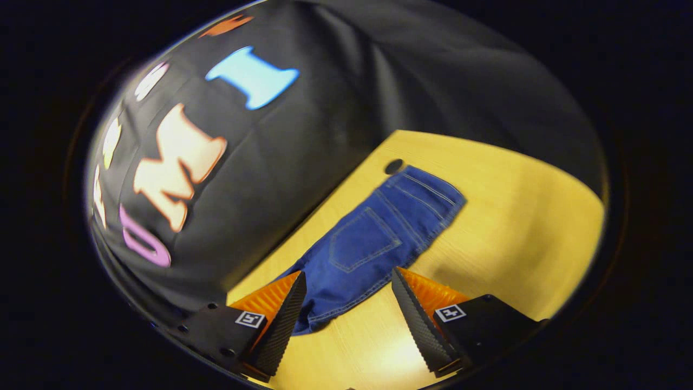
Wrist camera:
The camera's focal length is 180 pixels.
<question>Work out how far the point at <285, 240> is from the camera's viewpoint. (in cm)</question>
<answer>57.2 cm</answer>
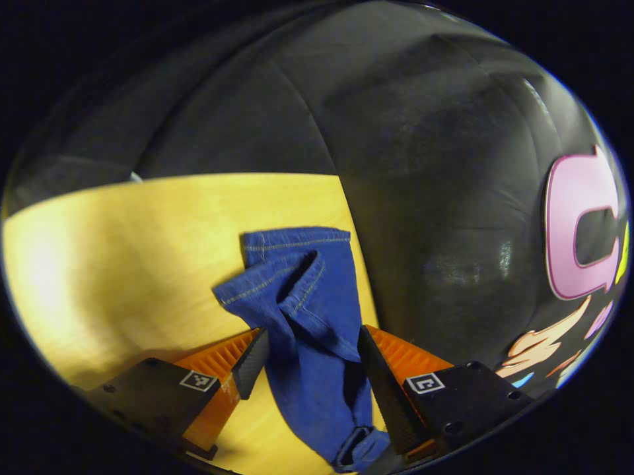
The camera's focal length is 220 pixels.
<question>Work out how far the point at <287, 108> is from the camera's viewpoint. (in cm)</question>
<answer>30.7 cm</answer>
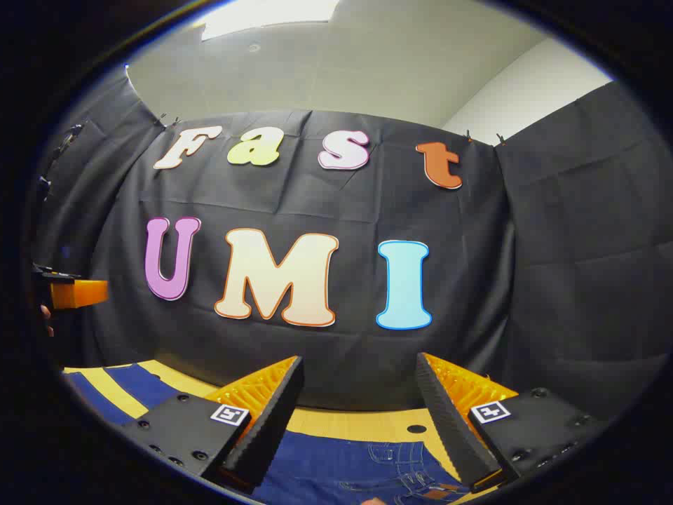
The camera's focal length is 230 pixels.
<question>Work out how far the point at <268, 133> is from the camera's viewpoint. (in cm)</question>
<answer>81.1 cm</answer>
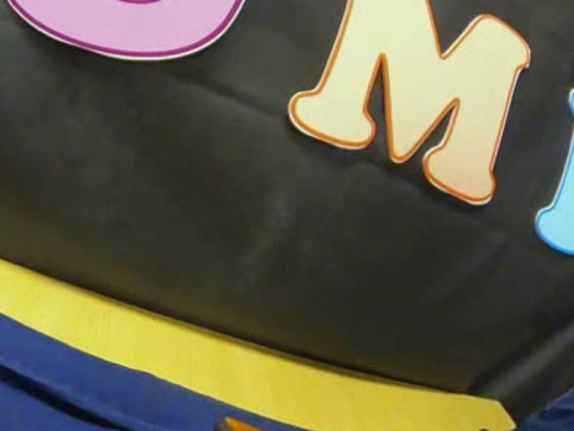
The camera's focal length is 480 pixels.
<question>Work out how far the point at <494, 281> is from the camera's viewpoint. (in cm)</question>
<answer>69.0 cm</answer>
